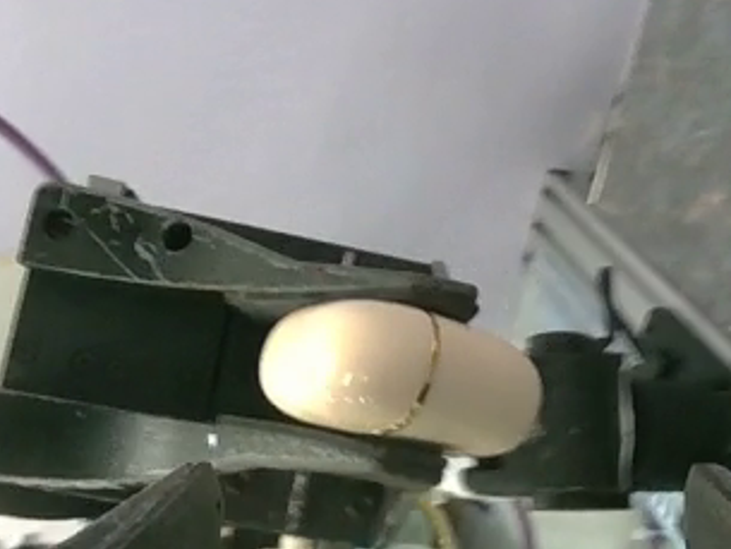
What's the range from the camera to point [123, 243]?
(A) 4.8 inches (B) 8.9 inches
B
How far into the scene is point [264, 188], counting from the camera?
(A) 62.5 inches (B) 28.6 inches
B
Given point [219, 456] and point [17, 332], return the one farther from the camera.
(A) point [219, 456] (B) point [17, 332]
B
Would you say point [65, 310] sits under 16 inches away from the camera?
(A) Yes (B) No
A
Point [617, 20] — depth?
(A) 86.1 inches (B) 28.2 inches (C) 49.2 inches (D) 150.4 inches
B
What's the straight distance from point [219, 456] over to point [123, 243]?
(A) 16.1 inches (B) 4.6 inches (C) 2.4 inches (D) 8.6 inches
C
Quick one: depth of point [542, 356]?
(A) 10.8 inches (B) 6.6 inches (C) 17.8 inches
C
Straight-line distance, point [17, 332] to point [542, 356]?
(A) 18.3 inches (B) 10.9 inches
B
